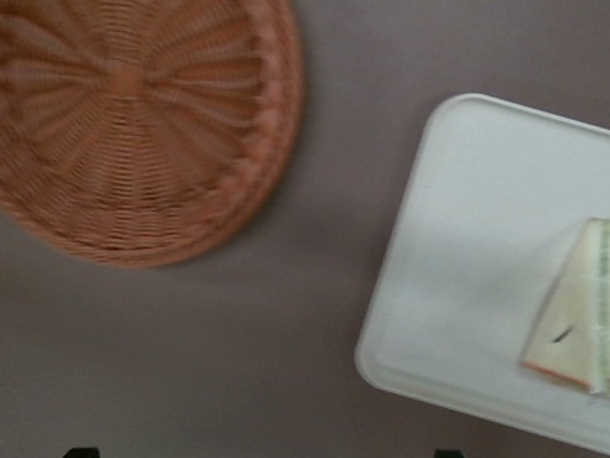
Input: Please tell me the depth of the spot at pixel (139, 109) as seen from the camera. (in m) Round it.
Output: 0.48 meters.
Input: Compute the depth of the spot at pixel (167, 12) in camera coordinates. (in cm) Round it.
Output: 46 centimeters.
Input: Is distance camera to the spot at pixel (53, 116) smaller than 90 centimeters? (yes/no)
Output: Yes.
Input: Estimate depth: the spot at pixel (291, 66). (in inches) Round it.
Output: 16 inches.
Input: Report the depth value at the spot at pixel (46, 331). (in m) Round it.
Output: 0.56 meters.
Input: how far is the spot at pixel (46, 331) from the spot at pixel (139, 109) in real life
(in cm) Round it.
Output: 25 centimeters.
